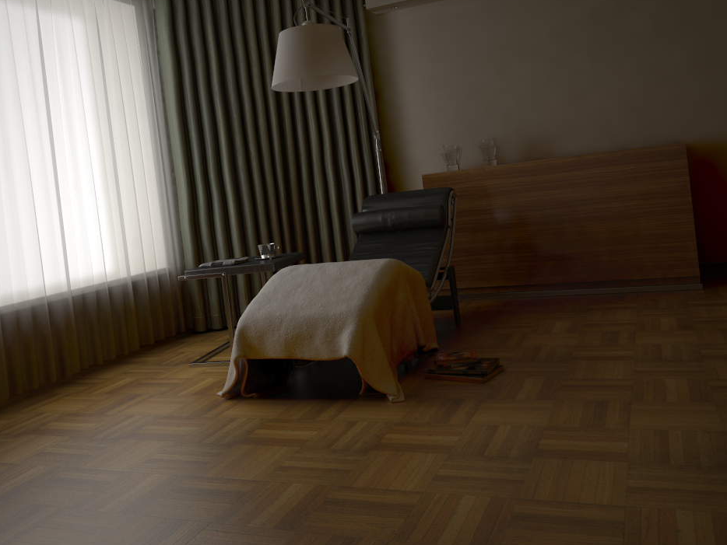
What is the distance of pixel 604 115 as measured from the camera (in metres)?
4.65

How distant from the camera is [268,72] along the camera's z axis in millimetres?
4712

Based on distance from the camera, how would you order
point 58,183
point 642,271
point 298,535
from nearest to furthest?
point 298,535 < point 58,183 < point 642,271

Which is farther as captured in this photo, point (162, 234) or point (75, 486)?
point (162, 234)

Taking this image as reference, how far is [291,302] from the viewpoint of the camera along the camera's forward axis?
3.00m

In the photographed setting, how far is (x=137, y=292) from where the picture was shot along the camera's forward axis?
14.0ft

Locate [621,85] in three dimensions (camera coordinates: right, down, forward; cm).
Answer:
(175, -127, 458)

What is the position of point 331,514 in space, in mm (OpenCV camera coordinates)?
(-84, 639, 1904)

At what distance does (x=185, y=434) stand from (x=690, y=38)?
3.91m

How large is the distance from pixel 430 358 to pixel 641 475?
1511 mm

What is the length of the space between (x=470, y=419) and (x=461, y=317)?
5.81 ft

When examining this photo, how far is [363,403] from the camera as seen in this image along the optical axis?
2.81 m

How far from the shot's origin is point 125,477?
91.5 inches

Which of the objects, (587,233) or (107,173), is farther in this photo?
(587,233)

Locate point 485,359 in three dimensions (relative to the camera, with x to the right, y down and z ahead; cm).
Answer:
(53, 38, 307)

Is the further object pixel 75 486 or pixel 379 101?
pixel 379 101

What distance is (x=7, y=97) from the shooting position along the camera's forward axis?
342 centimetres

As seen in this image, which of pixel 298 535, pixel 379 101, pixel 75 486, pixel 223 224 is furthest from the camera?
pixel 379 101

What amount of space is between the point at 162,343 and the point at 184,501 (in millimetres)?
2568

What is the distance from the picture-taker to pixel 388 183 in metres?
5.32

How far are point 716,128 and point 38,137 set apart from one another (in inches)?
161

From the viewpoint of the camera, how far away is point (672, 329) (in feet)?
11.1

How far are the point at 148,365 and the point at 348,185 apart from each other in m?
1.92
